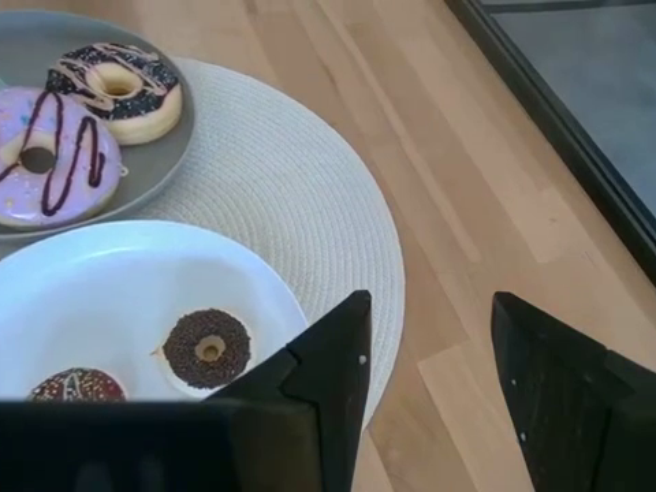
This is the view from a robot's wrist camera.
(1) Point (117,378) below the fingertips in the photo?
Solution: yes
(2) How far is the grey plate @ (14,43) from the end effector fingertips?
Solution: approx. 0.390 m
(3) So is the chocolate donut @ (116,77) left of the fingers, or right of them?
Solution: left
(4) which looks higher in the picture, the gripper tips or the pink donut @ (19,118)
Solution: the pink donut @ (19,118)
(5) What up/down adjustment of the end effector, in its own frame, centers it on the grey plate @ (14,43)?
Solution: 0.078 m up
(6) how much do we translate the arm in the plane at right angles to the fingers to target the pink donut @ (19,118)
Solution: 0.221 m left; 0.034 m up
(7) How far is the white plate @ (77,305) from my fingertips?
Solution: approx. 0.242 m
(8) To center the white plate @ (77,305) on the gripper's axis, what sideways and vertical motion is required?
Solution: 0.193 m left; 0.068 m down
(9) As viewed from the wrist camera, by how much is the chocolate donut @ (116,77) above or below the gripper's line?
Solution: 0.055 m up
